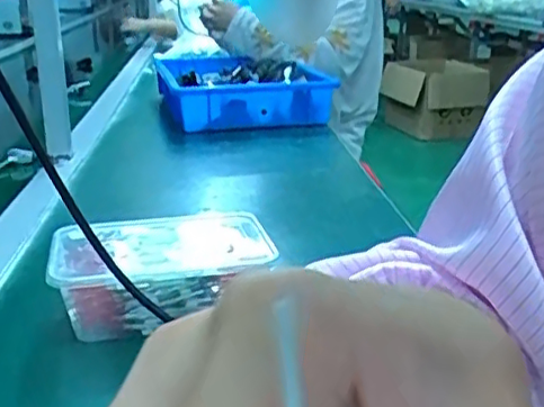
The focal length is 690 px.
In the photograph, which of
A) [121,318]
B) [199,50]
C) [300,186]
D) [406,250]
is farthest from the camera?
[199,50]

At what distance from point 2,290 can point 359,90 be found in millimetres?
1194

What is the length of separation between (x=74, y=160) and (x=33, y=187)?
18.3 cm

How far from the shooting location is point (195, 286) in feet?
1.666

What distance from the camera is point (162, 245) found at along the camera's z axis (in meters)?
0.554

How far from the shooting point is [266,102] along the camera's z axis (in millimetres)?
1202

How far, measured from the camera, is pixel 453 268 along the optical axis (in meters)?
0.295

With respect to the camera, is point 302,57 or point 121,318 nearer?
point 121,318

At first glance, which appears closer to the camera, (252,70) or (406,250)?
(406,250)

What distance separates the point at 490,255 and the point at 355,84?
1351 mm

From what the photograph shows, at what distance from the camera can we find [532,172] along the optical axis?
0.273 meters

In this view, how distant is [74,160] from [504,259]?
880 mm

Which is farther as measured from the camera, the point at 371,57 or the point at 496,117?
the point at 371,57

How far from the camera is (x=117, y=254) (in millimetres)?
524

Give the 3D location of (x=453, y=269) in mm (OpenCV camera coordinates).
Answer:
(77, 28, 295)

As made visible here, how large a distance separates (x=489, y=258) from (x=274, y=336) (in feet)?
0.649

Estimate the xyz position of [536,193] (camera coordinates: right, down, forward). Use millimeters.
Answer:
(103, -4, 271)

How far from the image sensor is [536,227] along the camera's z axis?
0.905 ft

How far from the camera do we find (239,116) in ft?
3.880

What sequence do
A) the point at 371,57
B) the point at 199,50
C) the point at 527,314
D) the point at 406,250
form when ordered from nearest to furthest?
the point at 527,314 → the point at 406,250 → the point at 371,57 → the point at 199,50

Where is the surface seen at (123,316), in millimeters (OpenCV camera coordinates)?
(-109, 83, 509)

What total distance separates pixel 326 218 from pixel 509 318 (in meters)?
0.508

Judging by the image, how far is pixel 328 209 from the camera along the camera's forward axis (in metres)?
0.808
